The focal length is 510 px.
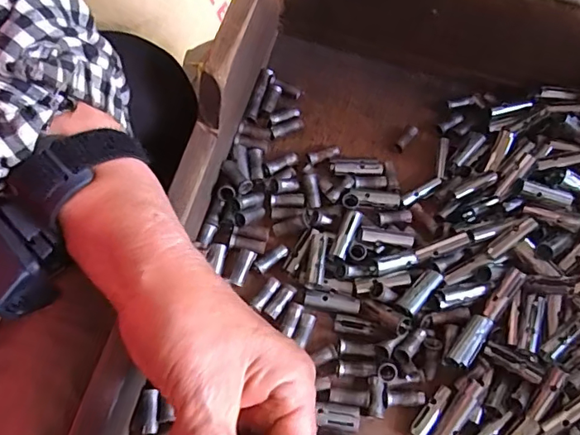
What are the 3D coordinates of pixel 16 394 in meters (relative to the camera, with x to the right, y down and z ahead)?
(-0.164, 0.106, 0.320)

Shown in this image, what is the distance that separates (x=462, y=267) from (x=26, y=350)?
285mm

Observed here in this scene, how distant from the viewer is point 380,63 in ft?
1.421

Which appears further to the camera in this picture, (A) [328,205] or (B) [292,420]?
(A) [328,205]

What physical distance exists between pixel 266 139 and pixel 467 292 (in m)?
0.183

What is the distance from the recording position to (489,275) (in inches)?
12.72

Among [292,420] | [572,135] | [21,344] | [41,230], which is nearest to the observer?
[292,420]

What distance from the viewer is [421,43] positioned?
40.5cm

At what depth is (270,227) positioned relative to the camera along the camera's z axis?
363 millimetres

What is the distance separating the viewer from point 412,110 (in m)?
0.420

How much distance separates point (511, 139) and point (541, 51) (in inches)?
2.70

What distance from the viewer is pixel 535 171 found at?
0.356 meters

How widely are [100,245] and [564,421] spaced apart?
0.909ft

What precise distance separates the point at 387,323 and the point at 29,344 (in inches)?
8.87

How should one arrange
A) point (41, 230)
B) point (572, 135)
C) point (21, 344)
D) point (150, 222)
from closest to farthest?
point (150, 222), point (41, 230), point (21, 344), point (572, 135)

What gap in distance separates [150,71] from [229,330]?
0.771 feet

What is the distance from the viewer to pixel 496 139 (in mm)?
387

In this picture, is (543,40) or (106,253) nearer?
(106,253)

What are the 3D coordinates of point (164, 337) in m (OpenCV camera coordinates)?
(-0.052, 0.049, 0.216)

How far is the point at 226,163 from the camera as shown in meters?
0.368

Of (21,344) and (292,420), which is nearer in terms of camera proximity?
(292,420)

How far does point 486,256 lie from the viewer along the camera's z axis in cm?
33.7

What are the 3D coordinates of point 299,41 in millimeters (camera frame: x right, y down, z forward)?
(9, -151, 441)
